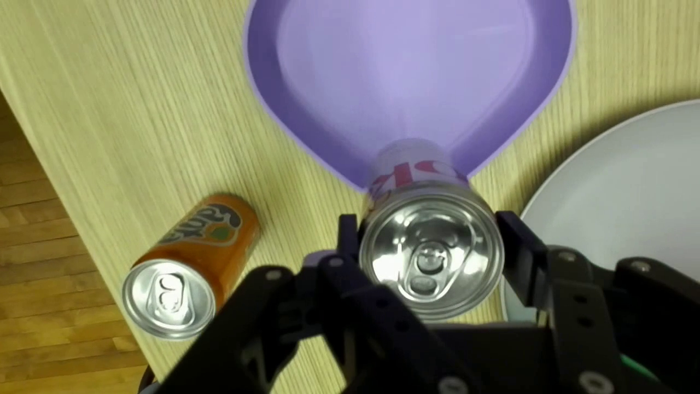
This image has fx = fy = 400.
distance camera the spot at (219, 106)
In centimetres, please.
29.6 cm
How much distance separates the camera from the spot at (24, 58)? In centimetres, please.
29.1 cm
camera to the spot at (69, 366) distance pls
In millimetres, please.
1270 mm
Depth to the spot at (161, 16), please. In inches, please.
10.9 in
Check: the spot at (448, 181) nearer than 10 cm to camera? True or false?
false
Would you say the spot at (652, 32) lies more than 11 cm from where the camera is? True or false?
true
